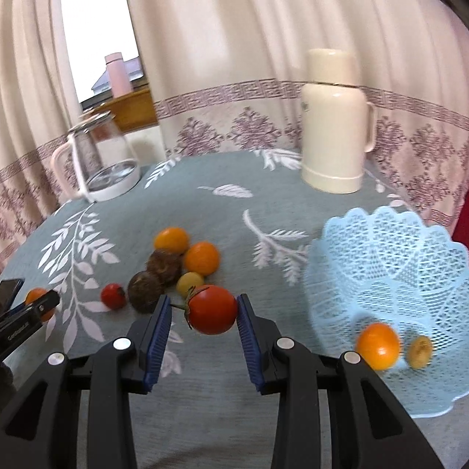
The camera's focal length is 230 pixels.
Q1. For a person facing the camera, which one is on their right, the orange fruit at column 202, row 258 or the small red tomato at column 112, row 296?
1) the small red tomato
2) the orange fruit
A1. 1

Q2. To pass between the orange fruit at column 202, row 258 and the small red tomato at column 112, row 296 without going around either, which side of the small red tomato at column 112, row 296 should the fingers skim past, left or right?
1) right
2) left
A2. 1

